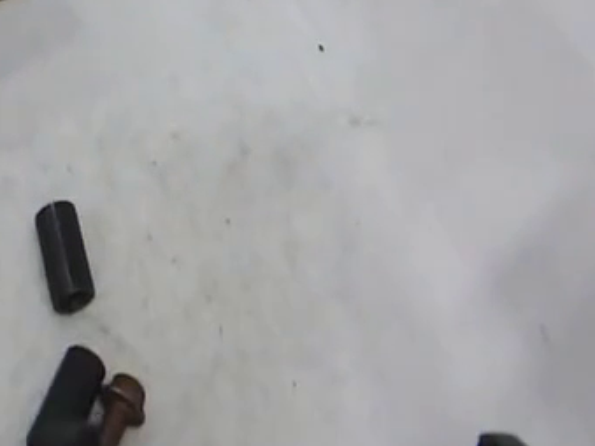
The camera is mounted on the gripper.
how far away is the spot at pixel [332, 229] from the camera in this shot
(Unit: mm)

Roughly 382 mm.

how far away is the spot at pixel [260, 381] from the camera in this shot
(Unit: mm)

Roughly 328 mm.

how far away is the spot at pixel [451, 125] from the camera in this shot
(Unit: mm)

Roughly 451 mm.

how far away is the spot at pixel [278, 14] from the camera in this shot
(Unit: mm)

Roughly 427 mm.

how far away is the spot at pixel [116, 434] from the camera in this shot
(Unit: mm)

Roughly 281 mm.

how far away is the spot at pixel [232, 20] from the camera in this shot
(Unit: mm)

Roughly 412 mm.

